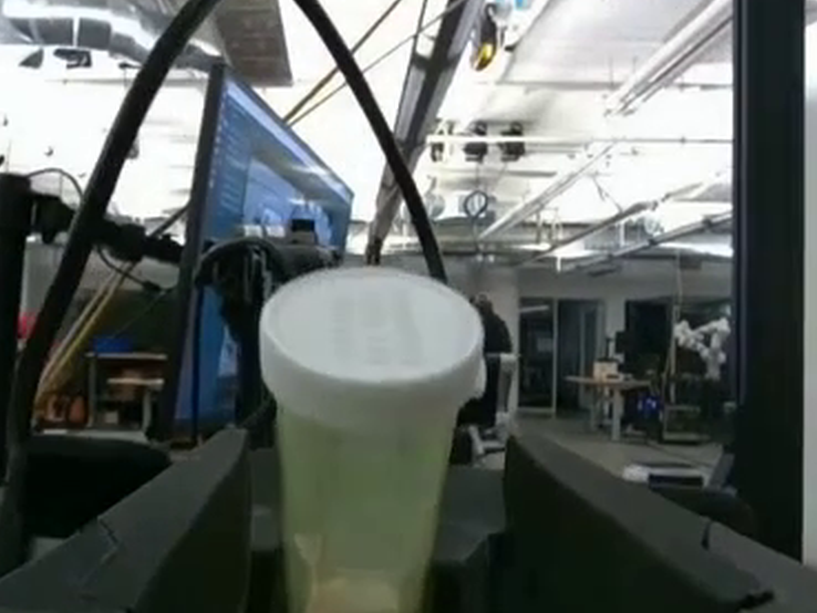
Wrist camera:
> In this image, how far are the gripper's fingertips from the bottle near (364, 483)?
Around 21 millimetres, I'd say.
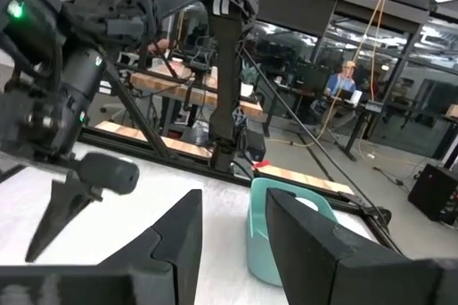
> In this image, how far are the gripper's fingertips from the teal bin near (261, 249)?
Around 313 millimetres, I'd say.
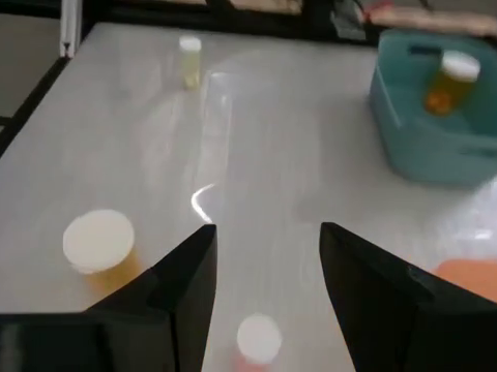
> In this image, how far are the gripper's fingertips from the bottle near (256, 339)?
Around 111 millimetres, I'd say.
